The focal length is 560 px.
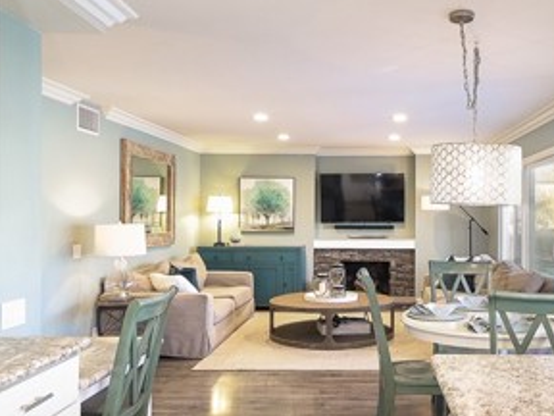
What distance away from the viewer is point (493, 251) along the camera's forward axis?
7.74 m

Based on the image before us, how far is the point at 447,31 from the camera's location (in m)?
3.30

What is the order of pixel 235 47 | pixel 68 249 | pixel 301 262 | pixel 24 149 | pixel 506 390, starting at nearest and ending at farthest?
pixel 506 390, pixel 24 149, pixel 235 47, pixel 68 249, pixel 301 262

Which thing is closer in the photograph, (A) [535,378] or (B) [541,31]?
(A) [535,378]

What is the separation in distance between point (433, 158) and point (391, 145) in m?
5.07

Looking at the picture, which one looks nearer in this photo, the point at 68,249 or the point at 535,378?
the point at 535,378

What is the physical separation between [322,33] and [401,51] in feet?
1.97

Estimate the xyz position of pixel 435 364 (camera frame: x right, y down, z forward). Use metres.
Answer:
(0.48, 0.47, 1.60)

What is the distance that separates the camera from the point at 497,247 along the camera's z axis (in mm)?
7444

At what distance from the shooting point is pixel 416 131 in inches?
276

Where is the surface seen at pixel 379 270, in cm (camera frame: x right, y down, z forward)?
(169, 102, 887)

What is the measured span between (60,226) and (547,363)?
471cm

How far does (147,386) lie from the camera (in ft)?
8.16

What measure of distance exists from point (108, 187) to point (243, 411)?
3223 millimetres

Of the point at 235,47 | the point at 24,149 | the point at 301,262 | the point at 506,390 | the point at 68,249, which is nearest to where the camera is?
the point at 506,390

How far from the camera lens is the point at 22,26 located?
298cm

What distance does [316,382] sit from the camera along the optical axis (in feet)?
14.9

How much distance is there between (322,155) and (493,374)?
7591 millimetres

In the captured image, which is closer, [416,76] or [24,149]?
[24,149]

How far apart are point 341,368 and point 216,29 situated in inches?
118

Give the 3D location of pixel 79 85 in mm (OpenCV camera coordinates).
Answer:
(-1622, -1013, 5240)

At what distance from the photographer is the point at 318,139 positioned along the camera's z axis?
781 centimetres

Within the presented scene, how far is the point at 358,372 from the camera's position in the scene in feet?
15.7
